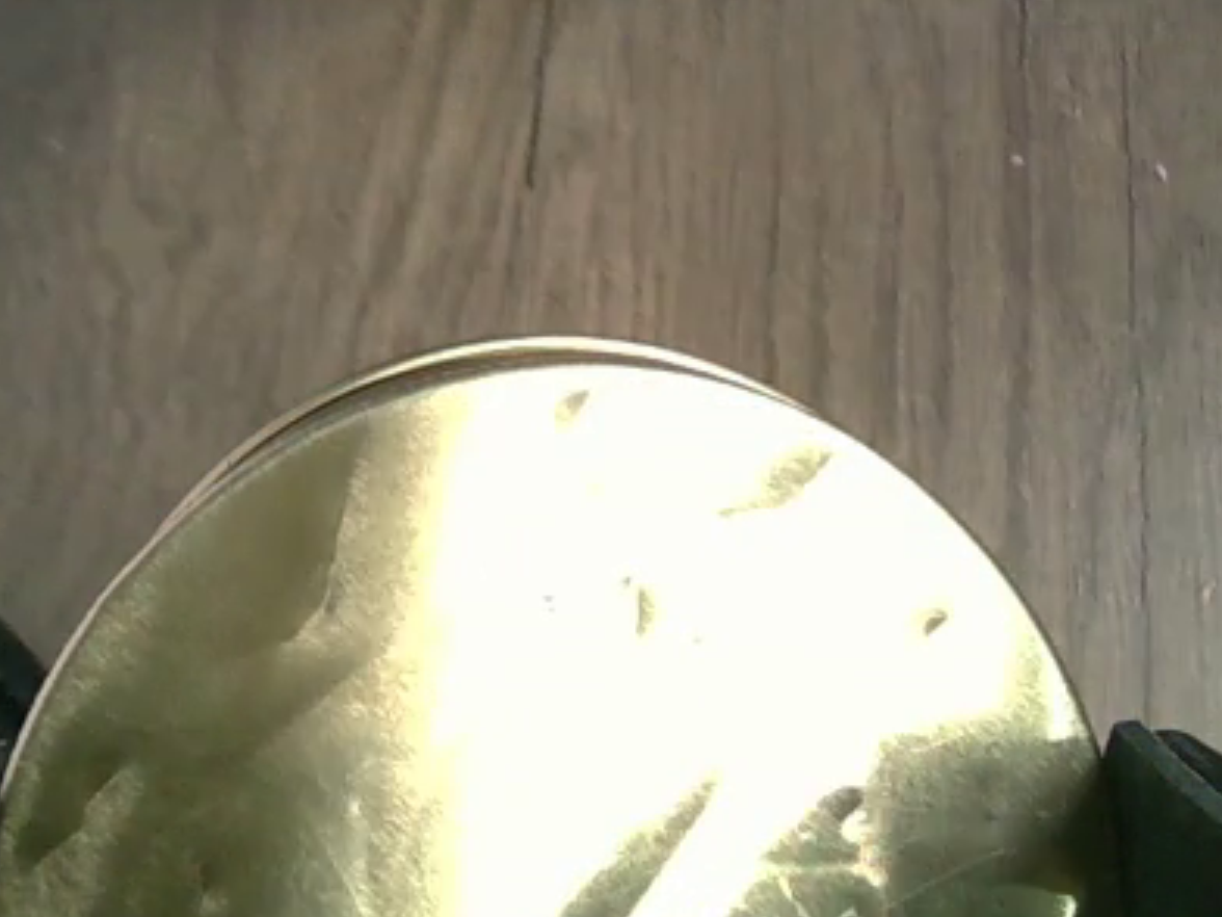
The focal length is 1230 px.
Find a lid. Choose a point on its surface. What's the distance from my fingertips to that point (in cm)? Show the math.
Where the fingertips would meet: pixel (575, 814), depth ≈ 9.5 cm
Lid: pixel (559, 731), depth ≈ 8.3 cm
Forward = object depth - fingertip depth = 8.3 - 9.5 = -1.2 cm
Right of the fingertips ≈ -0.1 cm
Down from the fingertips ≈ -1.0 cm
Total distance = √(forward² + right² + down²) = √((-1.2)² + (-0.1)² + (-1.0)²) = 1.6 cm
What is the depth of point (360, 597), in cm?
8.4
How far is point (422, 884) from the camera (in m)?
0.08
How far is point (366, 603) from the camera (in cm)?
8.4
